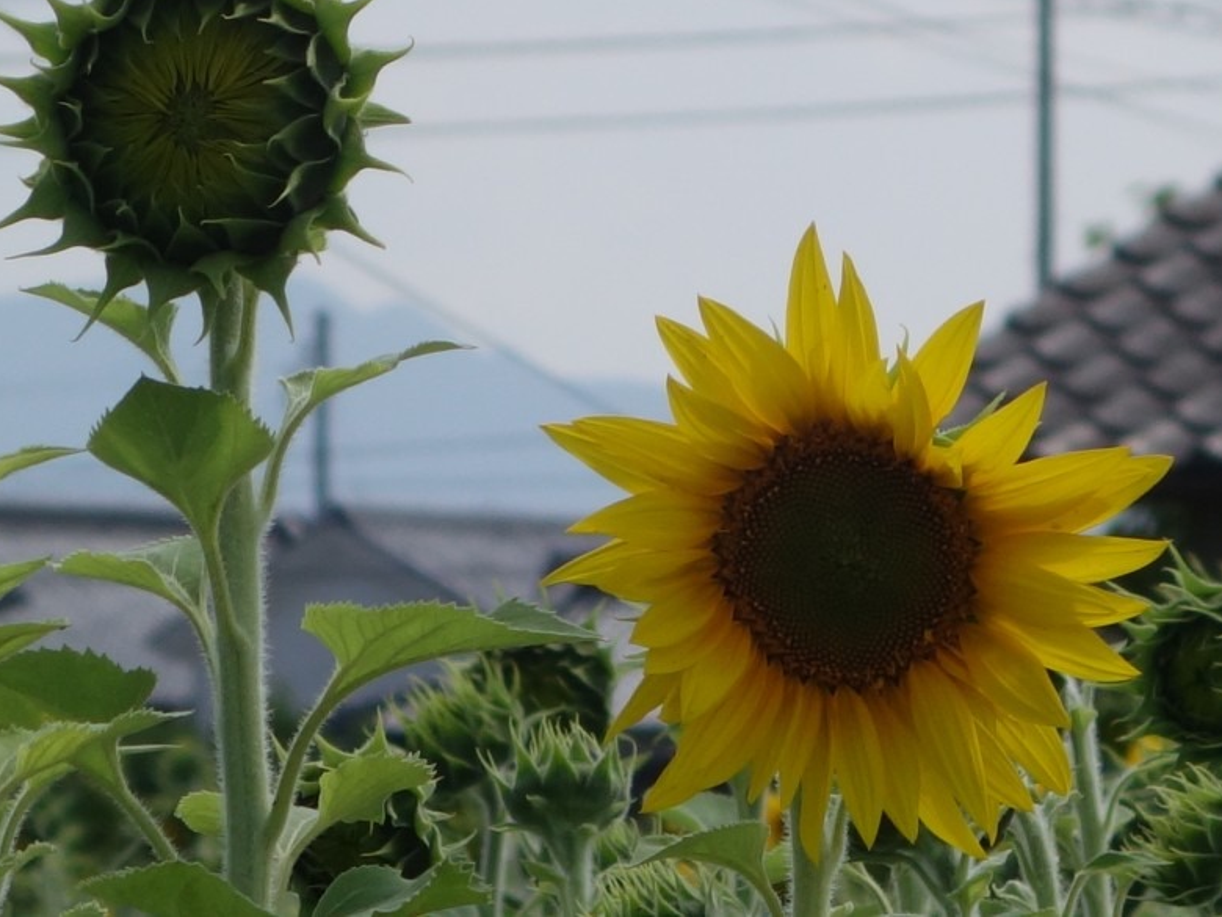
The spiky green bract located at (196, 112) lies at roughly 41 inches from the camera.
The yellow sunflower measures 8 inches across.
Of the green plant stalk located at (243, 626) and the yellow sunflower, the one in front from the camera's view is the green plant stalk.
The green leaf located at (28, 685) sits 44 inches from the camera.
